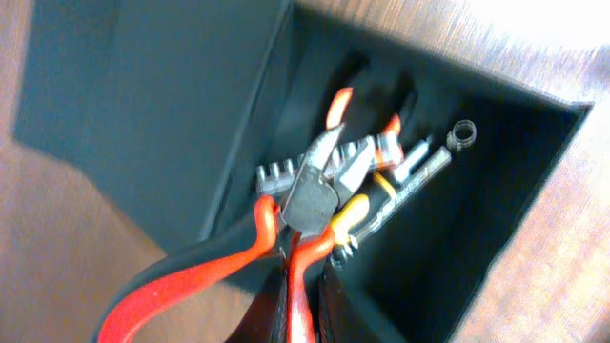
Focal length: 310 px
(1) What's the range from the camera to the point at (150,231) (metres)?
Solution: Looks like 0.240 m.
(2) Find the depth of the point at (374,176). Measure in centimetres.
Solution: Its depth is about 24.9 cm.
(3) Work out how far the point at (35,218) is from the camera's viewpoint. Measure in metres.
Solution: Estimated at 0.317 m.
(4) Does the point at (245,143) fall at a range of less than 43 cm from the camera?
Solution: Yep.
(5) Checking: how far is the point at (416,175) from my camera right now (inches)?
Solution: 10.0 in or so.
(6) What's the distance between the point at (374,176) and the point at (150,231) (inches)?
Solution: Around 7.1 in, point to point.
